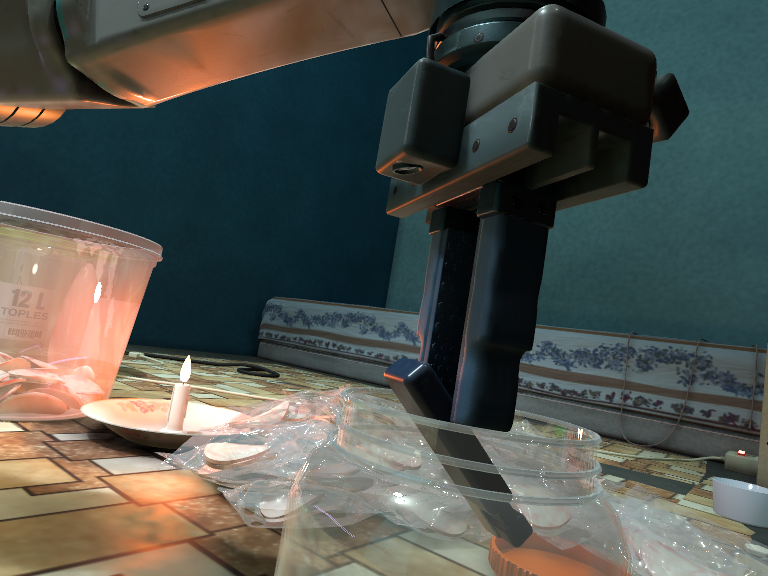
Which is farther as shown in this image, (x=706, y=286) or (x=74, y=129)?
(x=706, y=286)

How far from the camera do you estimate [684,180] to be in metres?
2.282

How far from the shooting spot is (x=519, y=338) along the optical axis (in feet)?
0.580

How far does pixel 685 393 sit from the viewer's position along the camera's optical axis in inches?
51.92

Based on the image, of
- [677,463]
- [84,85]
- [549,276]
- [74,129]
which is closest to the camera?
[84,85]

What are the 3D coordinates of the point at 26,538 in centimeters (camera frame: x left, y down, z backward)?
(22.5, 15.8, -32.5)

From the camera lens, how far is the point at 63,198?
176.5cm

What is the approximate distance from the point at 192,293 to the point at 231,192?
18.82 inches

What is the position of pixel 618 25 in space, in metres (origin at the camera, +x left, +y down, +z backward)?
(-1.181, -1.322, -2.598)

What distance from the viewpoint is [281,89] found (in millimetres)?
2461

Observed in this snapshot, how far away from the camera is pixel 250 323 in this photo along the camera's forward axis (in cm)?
240.0

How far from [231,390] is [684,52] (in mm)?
2494

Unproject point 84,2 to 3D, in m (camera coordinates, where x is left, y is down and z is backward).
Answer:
(0.157, -0.150, -0.271)

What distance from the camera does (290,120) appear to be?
2514 mm

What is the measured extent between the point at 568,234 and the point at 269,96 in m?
1.587

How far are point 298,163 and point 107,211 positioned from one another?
0.965 meters

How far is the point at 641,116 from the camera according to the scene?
0.163 metres

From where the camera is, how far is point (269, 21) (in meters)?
0.249

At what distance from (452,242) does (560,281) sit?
2474 mm

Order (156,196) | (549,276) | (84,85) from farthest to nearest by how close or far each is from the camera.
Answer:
(549,276) > (156,196) > (84,85)

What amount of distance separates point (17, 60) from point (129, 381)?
86.6cm

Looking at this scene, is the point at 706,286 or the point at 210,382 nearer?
the point at 210,382

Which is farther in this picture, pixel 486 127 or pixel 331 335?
pixel 331 335
